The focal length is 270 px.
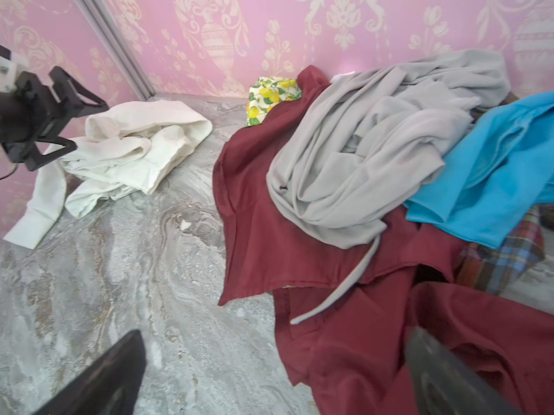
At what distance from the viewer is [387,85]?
34.2cm

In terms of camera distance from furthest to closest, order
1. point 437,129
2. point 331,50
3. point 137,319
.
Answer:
point 331,50 > point 137,319 > point 437,129

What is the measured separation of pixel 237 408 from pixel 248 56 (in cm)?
56.9

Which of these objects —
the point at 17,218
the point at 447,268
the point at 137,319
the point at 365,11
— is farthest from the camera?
the point at 17,218

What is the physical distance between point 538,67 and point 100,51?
90.0cm

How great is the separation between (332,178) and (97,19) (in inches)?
28.91

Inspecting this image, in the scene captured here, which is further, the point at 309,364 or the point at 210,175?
the point at 210,175

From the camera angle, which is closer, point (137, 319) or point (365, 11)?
point (137, 319)

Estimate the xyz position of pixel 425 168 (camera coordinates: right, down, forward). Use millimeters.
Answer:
(129, -32, 232)

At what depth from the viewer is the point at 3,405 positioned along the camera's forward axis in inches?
13.68

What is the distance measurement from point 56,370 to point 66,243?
8.40 inches

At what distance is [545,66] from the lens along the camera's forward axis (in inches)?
14.47

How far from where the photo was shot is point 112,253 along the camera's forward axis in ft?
1.469

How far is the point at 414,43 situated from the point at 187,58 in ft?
1.649

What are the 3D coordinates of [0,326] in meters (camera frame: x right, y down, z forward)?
(-0.430, 0.172, 0.417)

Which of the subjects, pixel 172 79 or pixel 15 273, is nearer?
pixel 15 273

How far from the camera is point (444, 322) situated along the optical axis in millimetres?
226

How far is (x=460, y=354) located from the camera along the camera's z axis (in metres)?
0.229

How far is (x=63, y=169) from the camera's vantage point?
538 millimetres

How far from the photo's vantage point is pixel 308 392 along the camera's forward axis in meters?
0.281

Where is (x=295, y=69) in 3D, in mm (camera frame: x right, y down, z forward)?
(38, -267, 533)

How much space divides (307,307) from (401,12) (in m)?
0.414

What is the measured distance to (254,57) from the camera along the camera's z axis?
0.553 meters
